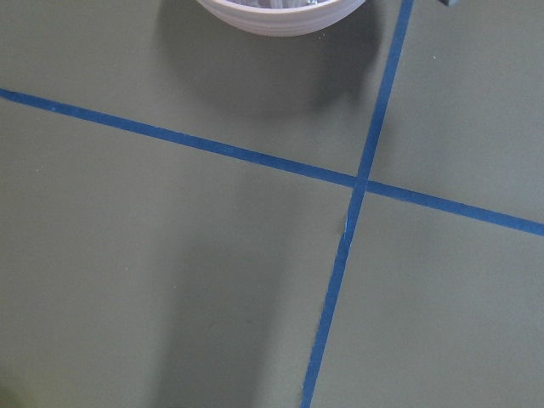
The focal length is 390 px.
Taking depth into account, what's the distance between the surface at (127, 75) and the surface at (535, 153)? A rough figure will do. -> Approximately 37 cm.
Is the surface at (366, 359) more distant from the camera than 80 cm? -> No.
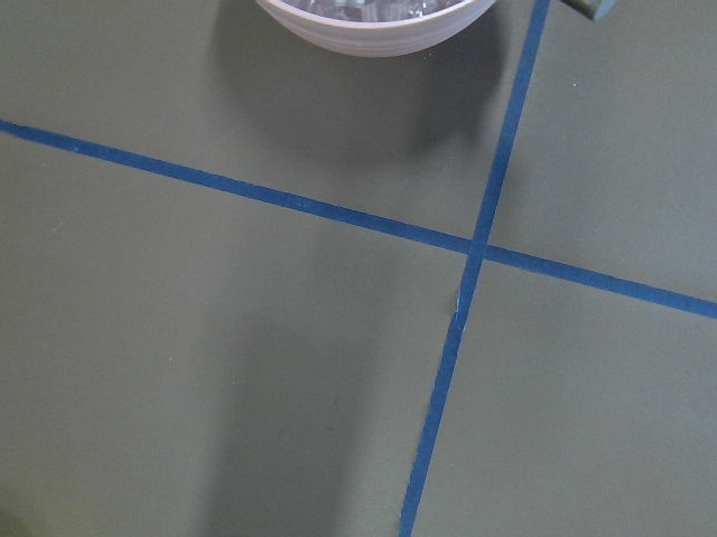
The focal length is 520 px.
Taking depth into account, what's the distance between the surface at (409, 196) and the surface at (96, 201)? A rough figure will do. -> Approximately 22 cm.
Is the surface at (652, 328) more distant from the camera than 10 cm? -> Yes.
